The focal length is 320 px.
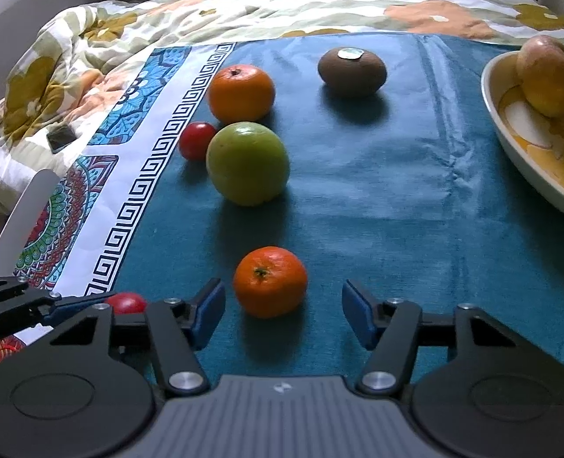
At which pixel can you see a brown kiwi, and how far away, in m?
[352,66], 0.239 m

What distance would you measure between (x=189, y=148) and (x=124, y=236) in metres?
0.087

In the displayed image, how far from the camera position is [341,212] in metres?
0.209

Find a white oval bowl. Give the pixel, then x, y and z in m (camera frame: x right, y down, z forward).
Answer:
(540, 175), at (0.155, -0.029, 0.149)

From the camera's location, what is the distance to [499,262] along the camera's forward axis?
0.165 m

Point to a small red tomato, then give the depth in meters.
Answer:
(197,139), 0.245 meters

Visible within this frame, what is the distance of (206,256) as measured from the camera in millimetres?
212

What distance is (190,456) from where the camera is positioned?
1.55 inches

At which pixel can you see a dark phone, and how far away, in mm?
(62, 138), 715 mm

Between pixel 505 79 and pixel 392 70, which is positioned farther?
pixel 392 70

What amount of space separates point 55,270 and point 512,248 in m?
0.346

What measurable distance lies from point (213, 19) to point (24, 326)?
1019 millimetres

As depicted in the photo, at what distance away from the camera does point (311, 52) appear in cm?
31.8

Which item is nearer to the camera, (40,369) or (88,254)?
(40,369)

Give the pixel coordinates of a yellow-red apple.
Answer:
[551, 74]

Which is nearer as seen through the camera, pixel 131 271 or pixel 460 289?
pixel 460 289

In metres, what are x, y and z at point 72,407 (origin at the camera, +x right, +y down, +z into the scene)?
(-0.037, 0.033, 0.043)

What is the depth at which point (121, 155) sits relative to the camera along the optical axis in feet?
0.956

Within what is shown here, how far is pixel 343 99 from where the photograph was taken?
0.266m

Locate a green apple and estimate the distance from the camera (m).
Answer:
(248, 163), 0.194 m

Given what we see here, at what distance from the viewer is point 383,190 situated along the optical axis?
0.210 meters

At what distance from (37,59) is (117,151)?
2.747 feet

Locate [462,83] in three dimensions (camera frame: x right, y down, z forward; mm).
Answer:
(169, -132, 250)
